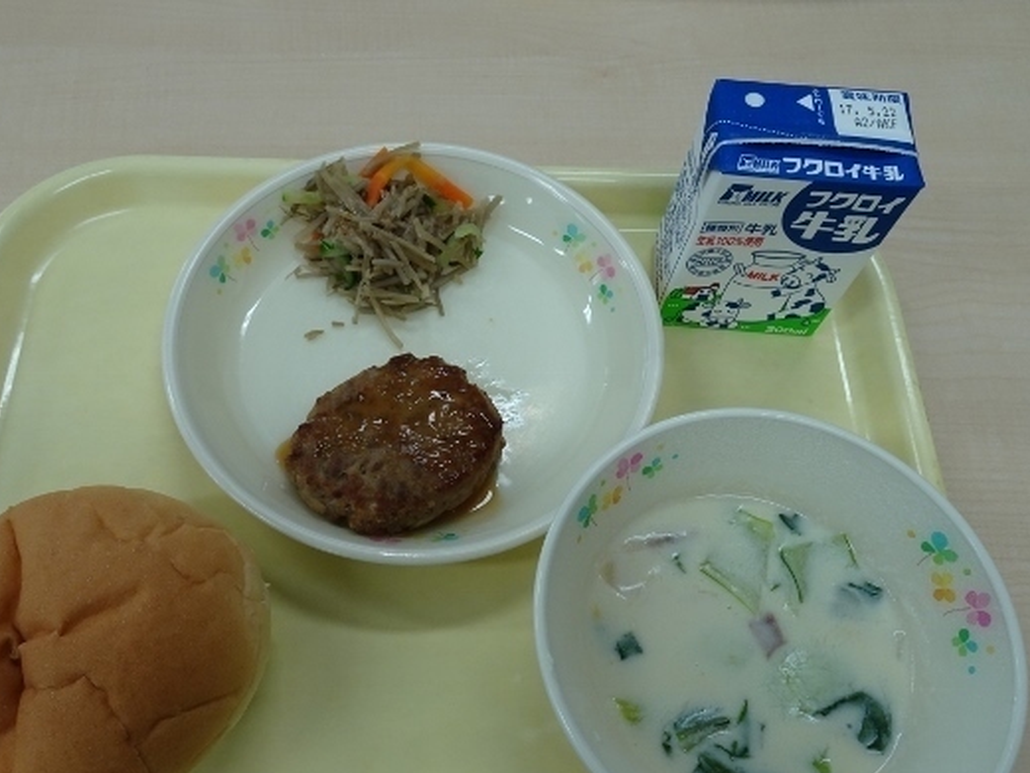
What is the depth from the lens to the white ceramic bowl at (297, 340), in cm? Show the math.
Opposite edges: (161, 352), (664, 352)
Physical size parallel to the image plane: about 18.1 cm
Size in pixels = 664 - 161 = 503 px
Focal length: about 880 px
Distance from the camera = focal length * physical size / size in pixels = 880 * 18.1 / 503 = 31.7 cm
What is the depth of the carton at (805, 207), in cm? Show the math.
Opposite edges: (674, 188), (924, 186)
Physical size parallel to the image plane: about 9.3 cm
Size in pixels = sqrt((924 - 674)^2 + (188 - 186)^2) = 250 px
Distance from the camera = focal length * physical size / size in pixels = 880 * 9.3 / 250 = 32.7 cm
